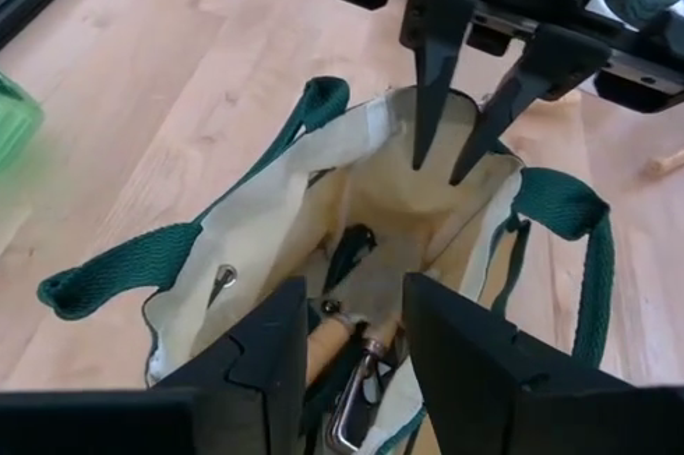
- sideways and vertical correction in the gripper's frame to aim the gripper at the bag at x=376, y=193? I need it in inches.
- 1.2 inches right / 1.1 inches down
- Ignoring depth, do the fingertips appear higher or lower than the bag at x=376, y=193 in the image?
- lower
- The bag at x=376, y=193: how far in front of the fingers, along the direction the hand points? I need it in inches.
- 6.6 inches
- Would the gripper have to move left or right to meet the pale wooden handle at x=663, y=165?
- right
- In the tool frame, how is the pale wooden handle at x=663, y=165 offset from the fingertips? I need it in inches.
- 12.3 inches right / 1.7 inches down / 11.9 inches forward
